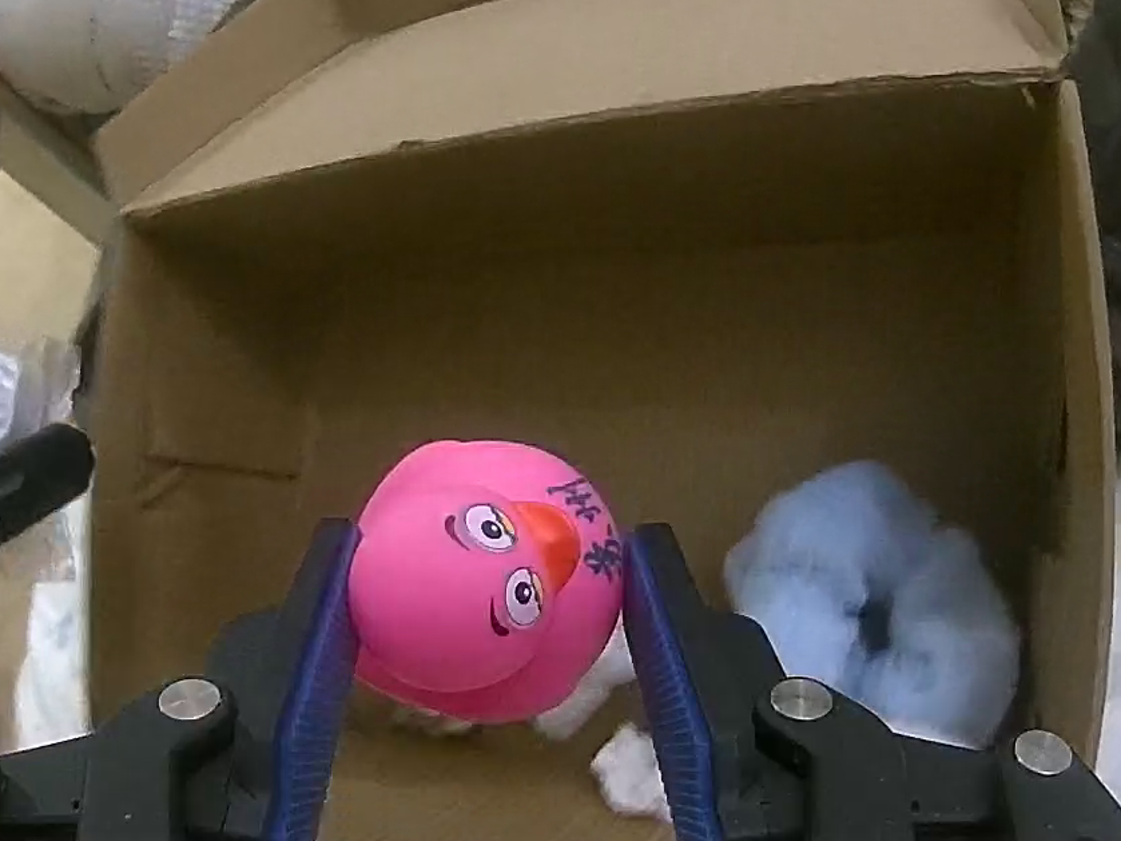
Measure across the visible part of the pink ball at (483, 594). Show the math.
Physical span: about 4.4 cm
Endpoints: (463, 718), (509, 442)
Span in the image = sqrt((509 - 463)^2 + (718 - 442)^2) = 280 px
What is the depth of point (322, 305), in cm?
34.8
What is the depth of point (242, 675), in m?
0.09
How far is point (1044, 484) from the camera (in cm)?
18.1
